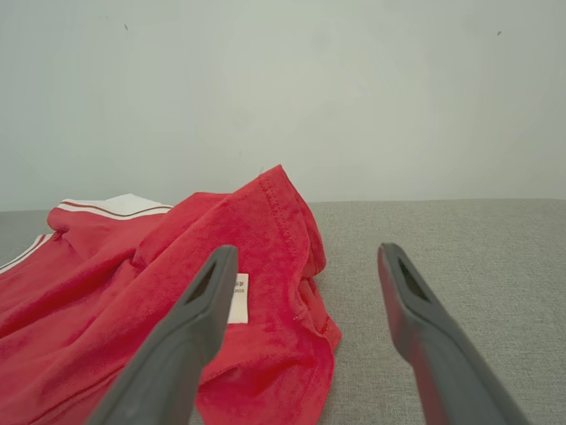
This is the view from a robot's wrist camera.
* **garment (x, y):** column 37, row 334
